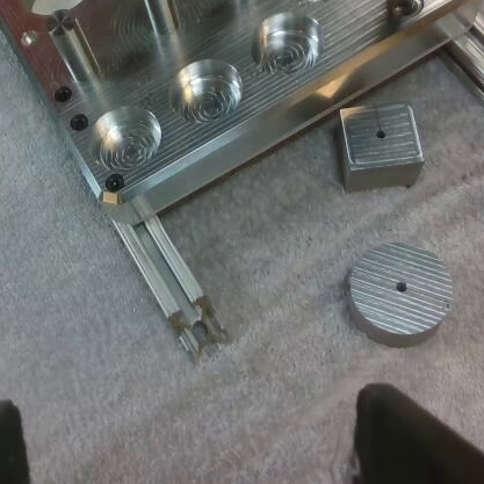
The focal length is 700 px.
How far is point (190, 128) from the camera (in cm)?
38.9
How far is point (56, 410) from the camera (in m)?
0.401
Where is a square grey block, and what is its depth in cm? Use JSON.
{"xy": [381, 149], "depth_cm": 39.1}
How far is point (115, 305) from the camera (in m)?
0.418
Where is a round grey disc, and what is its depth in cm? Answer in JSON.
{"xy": [401, 284], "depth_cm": 36.2}
